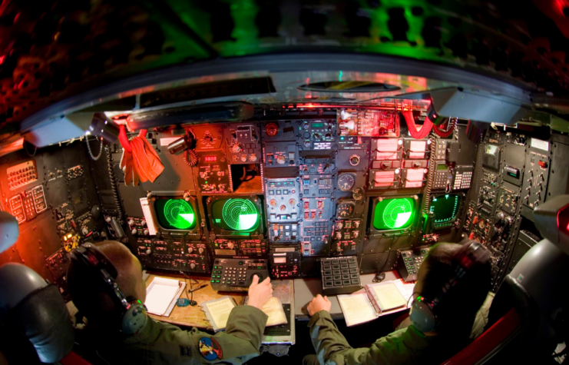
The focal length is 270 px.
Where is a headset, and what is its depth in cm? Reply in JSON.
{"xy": [458, 273], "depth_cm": 56.4}
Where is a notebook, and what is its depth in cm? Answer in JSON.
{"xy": [375, 301], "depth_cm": 103.4}
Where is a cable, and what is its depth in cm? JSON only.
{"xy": [430, 174], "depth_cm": 109.3}
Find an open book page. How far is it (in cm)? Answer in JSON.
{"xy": [356, 309], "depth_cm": 101.7}
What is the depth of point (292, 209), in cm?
108.9
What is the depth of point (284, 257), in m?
1.127
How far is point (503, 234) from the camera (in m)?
1.012
